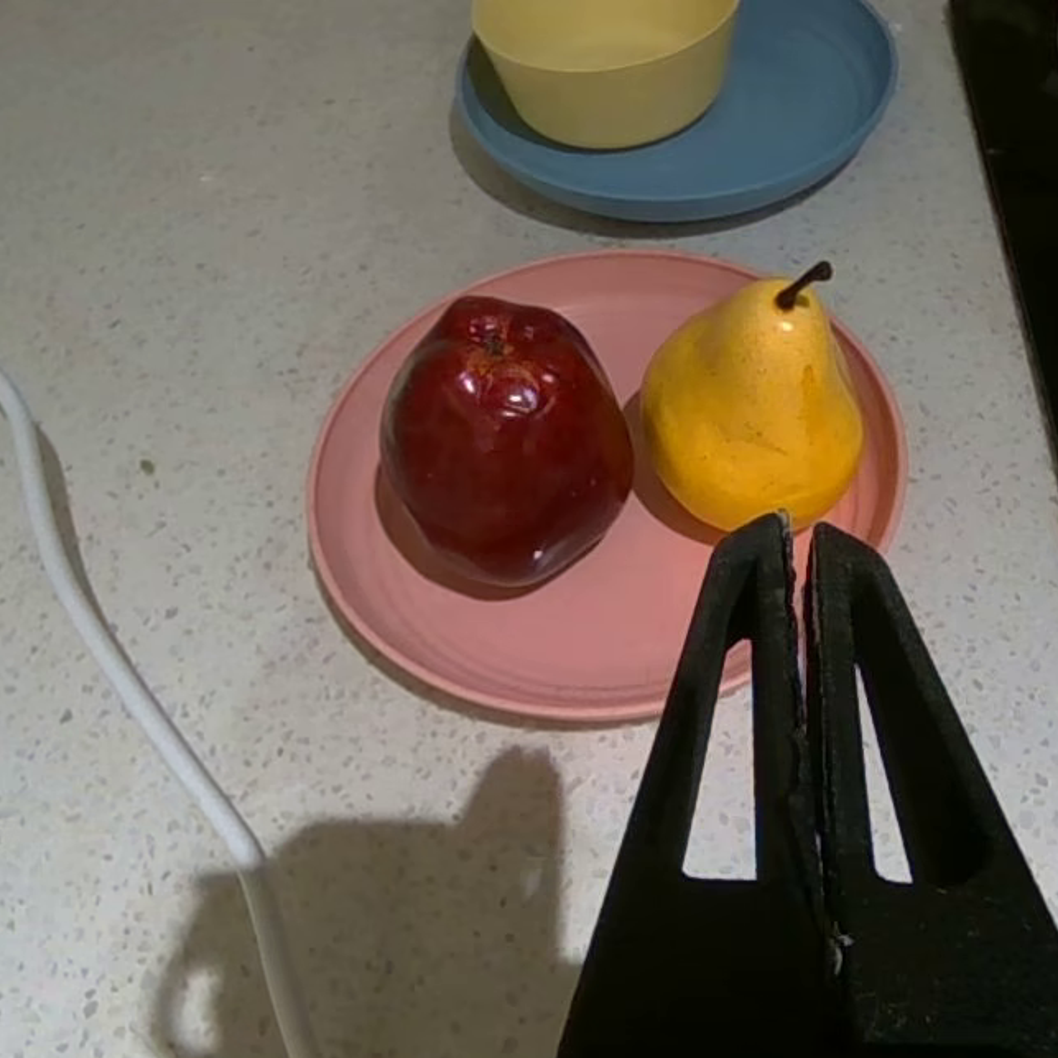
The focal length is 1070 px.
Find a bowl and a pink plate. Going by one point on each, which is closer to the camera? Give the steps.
Bowl: pixel (607, 88), depth: about 43.1 cm
Pink plate: pixel (556, 652), depth: about 32.2 cm
Comparison: 32.2 < 43.1
Closer to the camera: pink plate
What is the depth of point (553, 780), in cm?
30.7
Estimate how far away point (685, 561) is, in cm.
33.8
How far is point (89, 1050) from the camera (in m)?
0.266
